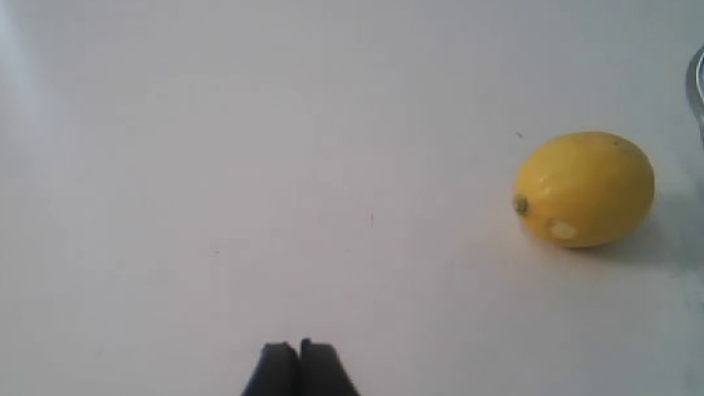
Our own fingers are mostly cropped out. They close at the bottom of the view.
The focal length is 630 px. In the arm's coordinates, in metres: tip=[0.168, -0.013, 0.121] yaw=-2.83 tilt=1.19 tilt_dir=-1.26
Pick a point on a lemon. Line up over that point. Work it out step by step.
Lemon: pixel (584, 188)
Spot straight below the gripper: below the image
Error right in the image ≈ 0.131 m
Error up in the image ≈ 0.155 m
Image right, in the arm's axes = (cos(yaw), sin(yaw)) = (cos(-2.83), sin(-2.83)) = (-0.952, -0.307)
Image up, in the arm's axes = (-sin(yaw), cos(yaw)) = (0.307, -0.952)
Move = error right × image right + error up × image up = 0.131 × (-0.952, -0.307) + 0.155 × (0.307, -0.952) = (-0.077, -0.188) m
Goal = tip + move = (0.168, -0.013) + (-0.077, -0.188) = (0.091, -0.201) m
Length of the move = √((-0.077)² + (-0.188)²) = 0.203 m
Lined up already (within 0.02 m)? 0.203 ≥ 0.02, so no
